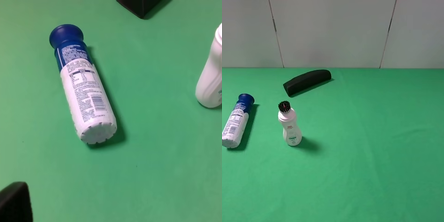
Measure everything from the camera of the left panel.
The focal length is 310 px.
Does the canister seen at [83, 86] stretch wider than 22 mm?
yes
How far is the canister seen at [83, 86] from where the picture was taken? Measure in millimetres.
376 mm
